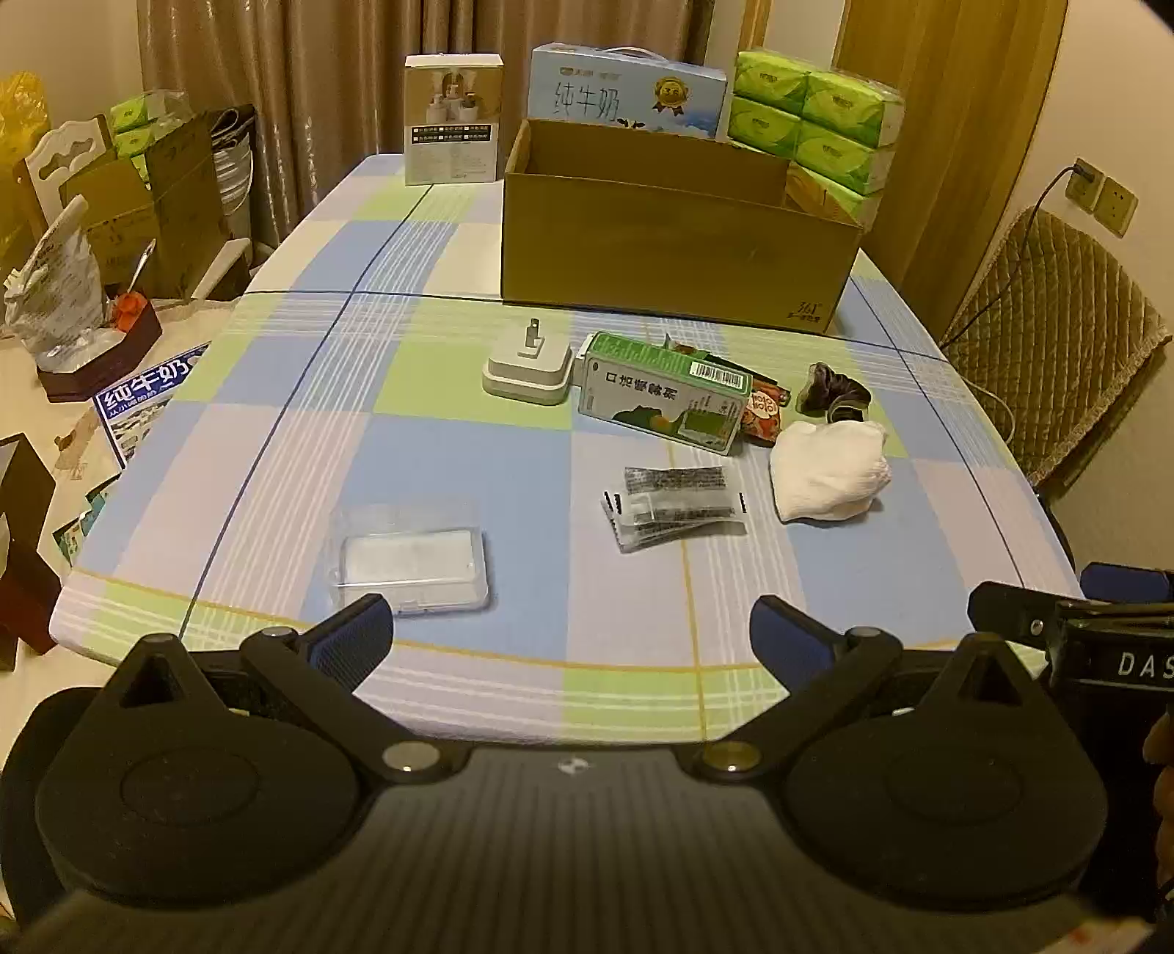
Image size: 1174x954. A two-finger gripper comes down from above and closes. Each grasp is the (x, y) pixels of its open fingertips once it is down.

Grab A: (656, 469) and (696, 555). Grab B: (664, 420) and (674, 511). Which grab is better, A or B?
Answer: A

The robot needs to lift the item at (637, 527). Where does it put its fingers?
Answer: [[652, 463], [666, 570]]

